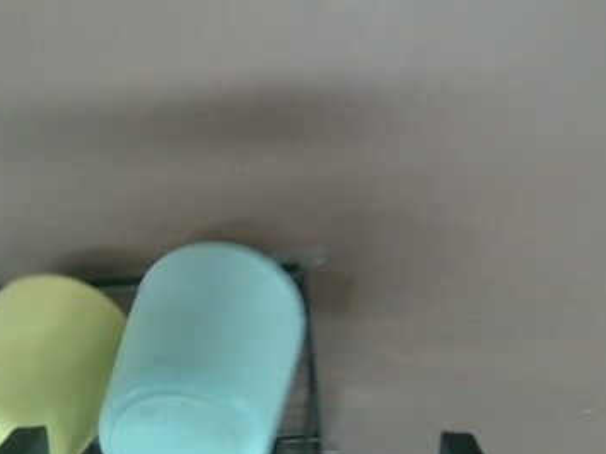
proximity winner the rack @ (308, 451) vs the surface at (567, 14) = surface at (567, 14)
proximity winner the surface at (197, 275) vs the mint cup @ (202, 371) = mint cup @ (202, 371)
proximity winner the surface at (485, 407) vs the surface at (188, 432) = surface at (188, 432)
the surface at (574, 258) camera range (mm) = 363
